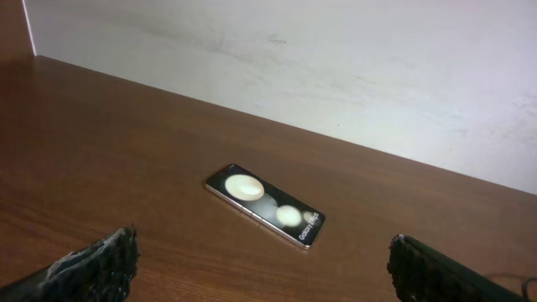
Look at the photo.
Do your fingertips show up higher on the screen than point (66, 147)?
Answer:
No.
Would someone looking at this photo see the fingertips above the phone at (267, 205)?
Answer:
No.
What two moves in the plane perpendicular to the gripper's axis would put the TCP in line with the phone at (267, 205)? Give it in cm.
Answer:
Left: 0.3 cm and down: 15.4 cm.
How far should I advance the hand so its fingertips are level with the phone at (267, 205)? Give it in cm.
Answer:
About 22.8 cm.
